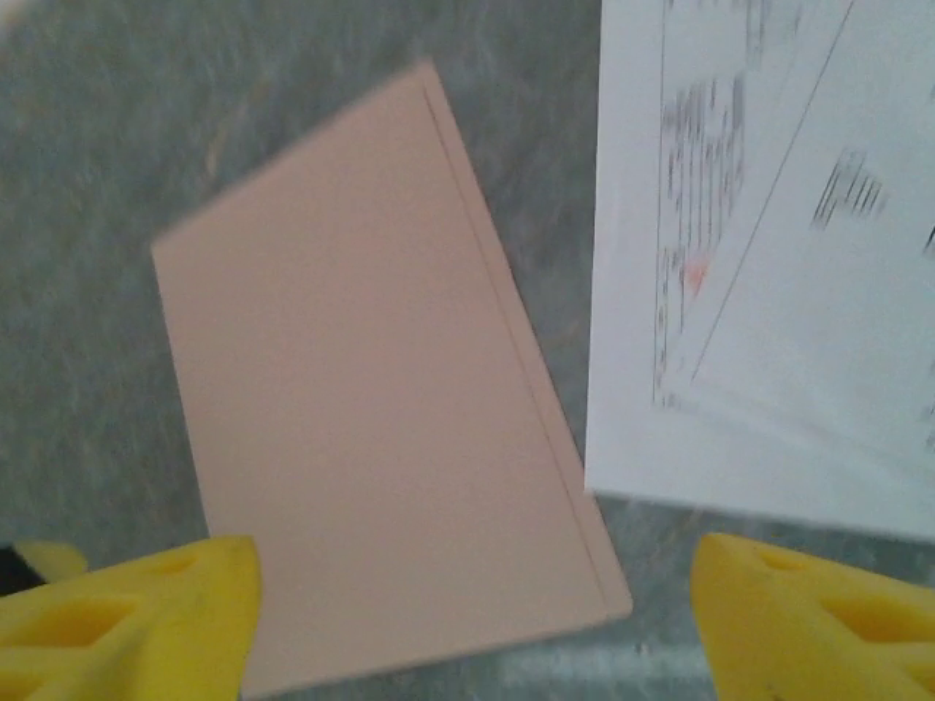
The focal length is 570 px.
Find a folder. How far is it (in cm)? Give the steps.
Pixel: (365, 424)
Endpoints: (261, 170), (442, 658)
Size in pixels = √((442 − 261)² + (658 − 170)²) = 520 px
Physical size ≈ 32.0 cm
Distance from the camera = focal length × physical size ÷ size in pixels = 570 × 32.0 ÷ 520 = 35.1 cm
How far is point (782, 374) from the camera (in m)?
0.230
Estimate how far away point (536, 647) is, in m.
0.275
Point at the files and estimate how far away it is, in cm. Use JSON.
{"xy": [773, 292], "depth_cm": 23.4}
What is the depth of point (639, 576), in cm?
25.4
